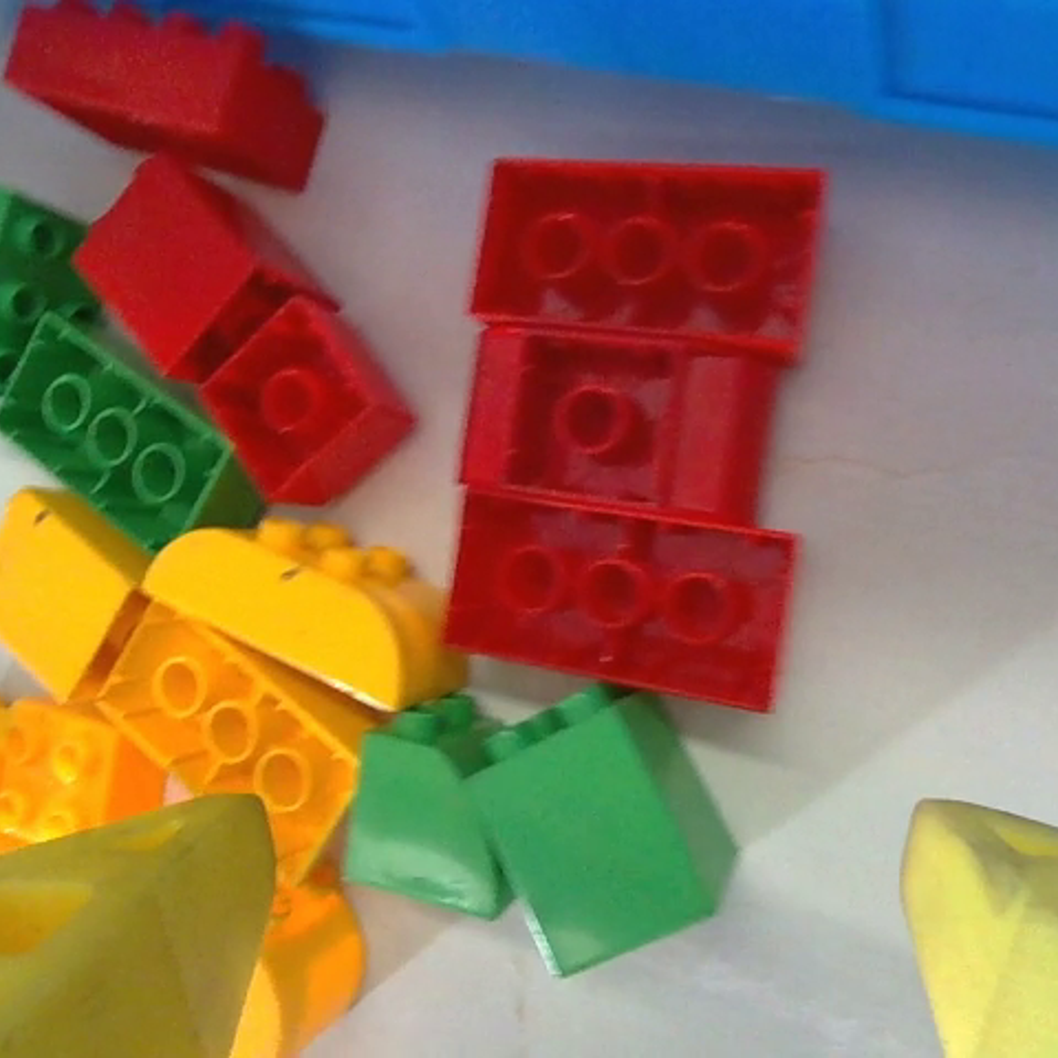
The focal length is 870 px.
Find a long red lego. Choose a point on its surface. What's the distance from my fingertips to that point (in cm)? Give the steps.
Where the fingertips would meet: pixel (590, 838), depth ≈ 9.4 cm
Long red lego: pixel (188, 265), depth ≈ 17.9 cm
Forward = object depth - fingertip depth = 17.9 - 9.4 = 8.5 cm
Right of the fingertips ≈ -8.2 cm
Down from the fingertips ≈ -8.8 cm
Distance = sqrt(forward^2 + right^2 + down^2) = sqrt(8.5^2 + (-8.2)^2 + (-8.8)^2) = 14.7 cm
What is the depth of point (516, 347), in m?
0.165
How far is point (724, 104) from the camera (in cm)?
17.8
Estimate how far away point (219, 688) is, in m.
0.185
